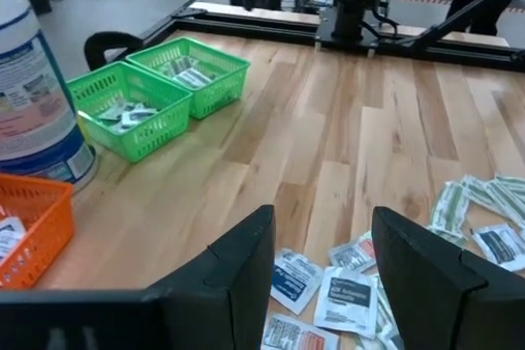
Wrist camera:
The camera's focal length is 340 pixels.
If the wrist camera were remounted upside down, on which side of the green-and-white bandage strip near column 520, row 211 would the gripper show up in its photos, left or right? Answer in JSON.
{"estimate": "right"}

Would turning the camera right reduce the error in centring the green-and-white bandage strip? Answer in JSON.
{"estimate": "yes"}

